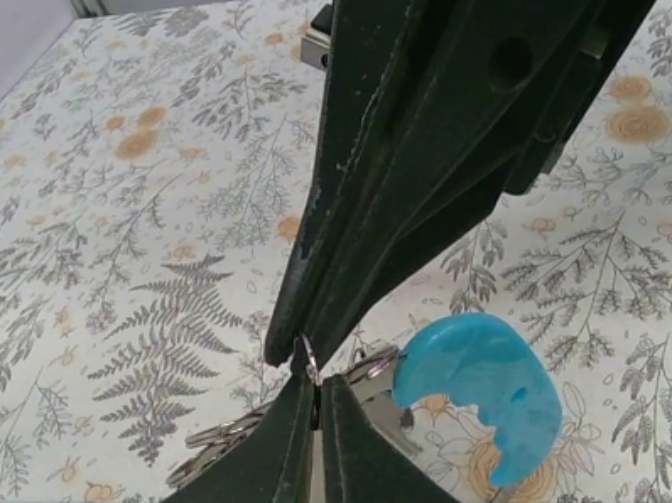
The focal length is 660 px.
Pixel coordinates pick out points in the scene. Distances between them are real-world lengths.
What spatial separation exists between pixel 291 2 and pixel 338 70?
0.61 meters

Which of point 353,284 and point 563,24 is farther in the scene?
point 353,284

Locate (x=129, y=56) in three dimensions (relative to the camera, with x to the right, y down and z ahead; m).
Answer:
(-0.221, -0.207, 0.714)

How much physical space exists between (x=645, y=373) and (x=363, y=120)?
0.25 meters

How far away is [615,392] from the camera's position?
31.4 centimetres

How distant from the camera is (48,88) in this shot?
2.349 feet

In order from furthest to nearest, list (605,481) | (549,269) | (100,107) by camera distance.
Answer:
(100,107) → (549,269) → (605,481)

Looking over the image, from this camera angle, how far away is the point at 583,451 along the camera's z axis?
29.8 centimetres

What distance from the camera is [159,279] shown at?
18.00 inches

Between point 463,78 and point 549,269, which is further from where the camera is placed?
point 549,269

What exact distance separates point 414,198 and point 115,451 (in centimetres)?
29.9

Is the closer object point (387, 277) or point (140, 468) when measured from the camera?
point (387, 277)

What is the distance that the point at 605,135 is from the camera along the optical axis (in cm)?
44.0

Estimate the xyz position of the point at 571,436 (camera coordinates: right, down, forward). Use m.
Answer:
(0.111, 0.087, 0.304)

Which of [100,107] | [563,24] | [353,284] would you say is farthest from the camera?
[100,107]

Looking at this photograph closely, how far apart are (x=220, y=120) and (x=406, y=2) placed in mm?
472

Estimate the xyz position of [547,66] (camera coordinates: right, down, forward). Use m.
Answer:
(0.045, -0.039, 0.143)

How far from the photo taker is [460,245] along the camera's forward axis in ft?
1.33

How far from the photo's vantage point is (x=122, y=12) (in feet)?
2.88

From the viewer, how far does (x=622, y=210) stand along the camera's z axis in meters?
0.39

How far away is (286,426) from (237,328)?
0.30 meters

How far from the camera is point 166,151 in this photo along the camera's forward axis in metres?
0.57

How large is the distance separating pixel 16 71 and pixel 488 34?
0.78 m
